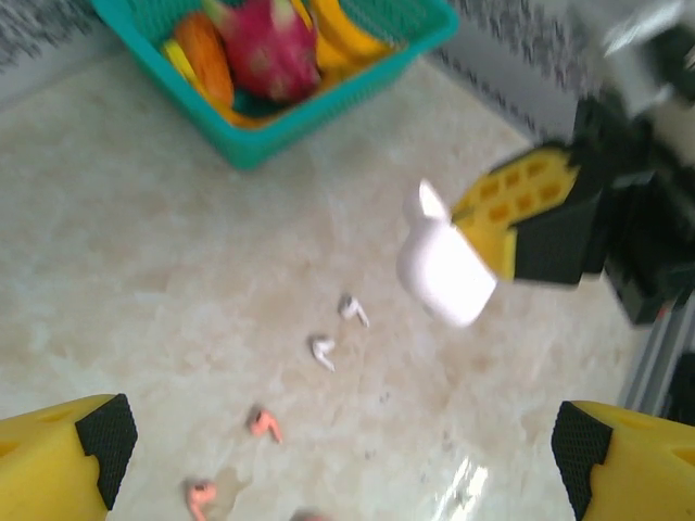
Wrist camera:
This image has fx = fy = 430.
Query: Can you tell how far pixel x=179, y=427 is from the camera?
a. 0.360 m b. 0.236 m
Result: a
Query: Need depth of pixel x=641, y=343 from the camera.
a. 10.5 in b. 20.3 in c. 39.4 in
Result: b
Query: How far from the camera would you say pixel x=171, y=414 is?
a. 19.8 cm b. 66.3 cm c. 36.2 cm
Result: c
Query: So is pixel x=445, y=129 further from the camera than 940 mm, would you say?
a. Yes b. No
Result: b
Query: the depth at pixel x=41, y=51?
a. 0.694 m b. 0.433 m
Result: b
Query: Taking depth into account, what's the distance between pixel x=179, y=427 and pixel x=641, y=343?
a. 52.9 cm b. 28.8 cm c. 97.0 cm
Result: a
